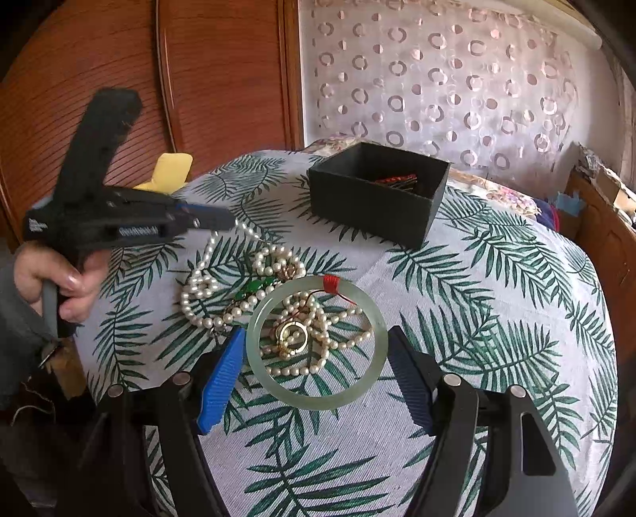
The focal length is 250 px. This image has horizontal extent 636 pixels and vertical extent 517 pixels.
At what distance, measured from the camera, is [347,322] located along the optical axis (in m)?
0.173

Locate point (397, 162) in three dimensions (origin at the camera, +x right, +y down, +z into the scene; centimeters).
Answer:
(10.6, -13.9, 29.1)

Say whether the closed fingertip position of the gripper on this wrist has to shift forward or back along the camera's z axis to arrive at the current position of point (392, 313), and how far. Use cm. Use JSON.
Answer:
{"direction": "forward", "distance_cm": 4.7}

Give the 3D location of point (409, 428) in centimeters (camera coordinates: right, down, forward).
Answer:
(5.5, 9.5, 11.5)

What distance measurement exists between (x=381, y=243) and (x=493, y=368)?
155 mm

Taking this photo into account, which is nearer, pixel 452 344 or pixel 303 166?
pixel 452 344

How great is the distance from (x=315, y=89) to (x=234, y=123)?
1.411 metres

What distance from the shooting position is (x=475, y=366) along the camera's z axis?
0.445 feet

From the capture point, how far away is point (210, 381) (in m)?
0.074

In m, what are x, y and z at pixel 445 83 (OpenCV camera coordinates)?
(0.990, -1.427, 1.290)

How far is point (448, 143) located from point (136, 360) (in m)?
2.200

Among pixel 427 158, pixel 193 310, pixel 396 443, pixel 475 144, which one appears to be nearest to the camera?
pixel 396 443

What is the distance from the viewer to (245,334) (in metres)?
0.116

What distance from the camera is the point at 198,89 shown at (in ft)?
2.296

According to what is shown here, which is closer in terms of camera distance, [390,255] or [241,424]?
[241,424]

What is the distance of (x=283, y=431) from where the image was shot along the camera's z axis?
0.392 feet

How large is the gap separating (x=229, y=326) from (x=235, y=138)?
109.4cm

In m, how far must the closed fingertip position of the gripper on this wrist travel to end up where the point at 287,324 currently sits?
0.038

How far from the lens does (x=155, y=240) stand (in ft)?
0.417

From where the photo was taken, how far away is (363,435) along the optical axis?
11.5 cm

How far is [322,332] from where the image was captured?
162mm

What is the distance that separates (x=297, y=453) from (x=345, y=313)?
0.102 m

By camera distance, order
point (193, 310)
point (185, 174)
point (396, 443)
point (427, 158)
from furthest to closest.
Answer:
point (185, 174)
point (427, 158)
point (193, 310)
point (396, 443)

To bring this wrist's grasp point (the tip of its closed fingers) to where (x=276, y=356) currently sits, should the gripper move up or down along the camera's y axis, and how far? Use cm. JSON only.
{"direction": "down", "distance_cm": 2.3}

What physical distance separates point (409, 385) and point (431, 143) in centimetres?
214.5

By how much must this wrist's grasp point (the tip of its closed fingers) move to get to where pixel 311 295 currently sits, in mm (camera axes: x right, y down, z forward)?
(-5, -15, 59)

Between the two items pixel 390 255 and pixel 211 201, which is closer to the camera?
pixel 390 255
